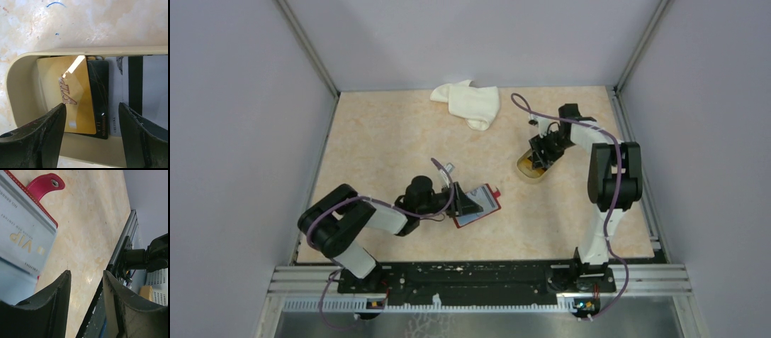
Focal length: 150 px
> From the camera, how far is pixel (90, 106)?
147 millimeters
> How far into the scene is the beige tray at (14, 80), counting from the camera?
140 millimeters
> Camera-to-silver card at (165, 87) range?
134 millimeters
> Estimate depth: the gold card at (67, 90).
151 millimeters
> Let me check the distance from the beige tray at (14, 80) to the gold card at (67, 90).
48 millimeters
> I'd like the distance from the camera to pixel (18, 71).
141 millimeters
> depth from camera for the black card at (100, 87)
140 millimeters
> Tell me the distance from the viewpoint to pixel (140, 141).
79 millimeters
